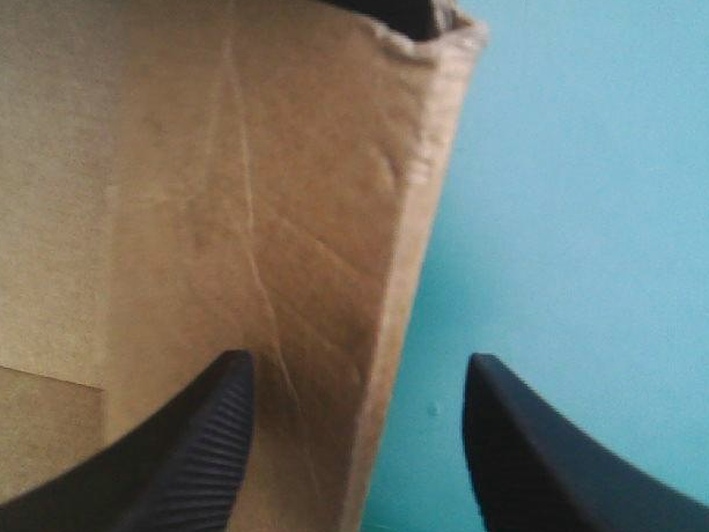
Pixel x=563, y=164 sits 9 in from the camera.
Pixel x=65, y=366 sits 9 in from the camera.
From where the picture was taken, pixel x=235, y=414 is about 4 in away.
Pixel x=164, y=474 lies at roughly 3 in from the camera.
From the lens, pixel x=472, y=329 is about 9 in away.
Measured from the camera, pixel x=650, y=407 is 9 in away.
